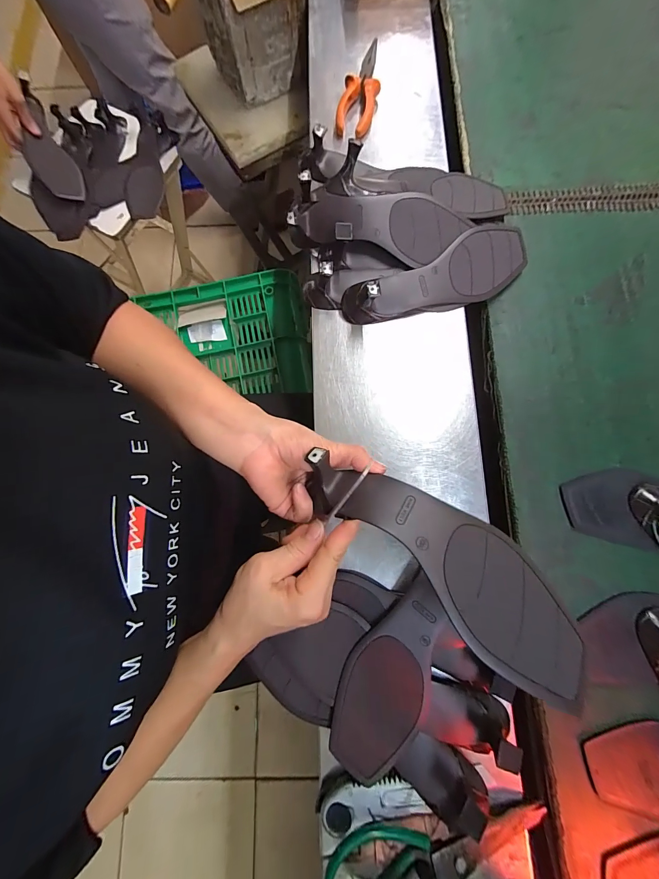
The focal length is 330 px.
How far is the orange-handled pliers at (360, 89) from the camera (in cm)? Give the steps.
Edges: (369, 47), (343, 137)
True span across the line of sight ≈ 13.8 cm
Span in pixels = √((369 - 343)² + (137 - 47)²) = 94 px
Distance from the camera = focal length · true span / span in pixels = 330 · 13.8 / 94 = 48.4 cm
